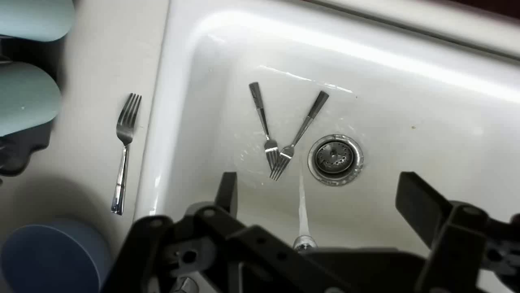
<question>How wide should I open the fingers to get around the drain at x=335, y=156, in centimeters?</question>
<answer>Around 11 centimeters.</answer>
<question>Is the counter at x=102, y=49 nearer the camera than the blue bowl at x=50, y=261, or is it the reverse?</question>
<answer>The counter.</answer>
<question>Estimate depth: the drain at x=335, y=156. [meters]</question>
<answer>Around 0.60 meters.</answer>
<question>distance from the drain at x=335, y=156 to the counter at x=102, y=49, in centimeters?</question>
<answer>Around 44 centimeters.</answer>
